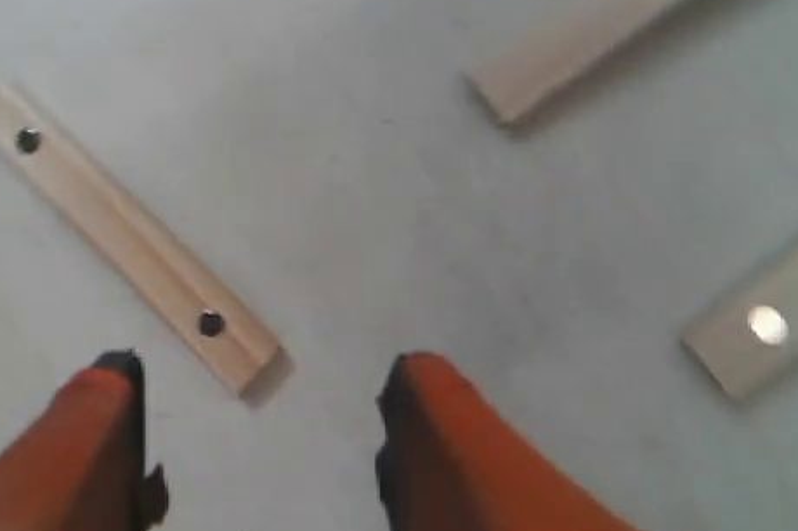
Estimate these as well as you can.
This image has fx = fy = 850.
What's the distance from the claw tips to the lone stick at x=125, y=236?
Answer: 13.0 centimetres.
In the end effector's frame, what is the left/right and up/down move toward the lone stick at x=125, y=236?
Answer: 4.1 centimetres left, 2.6 centimetres down.
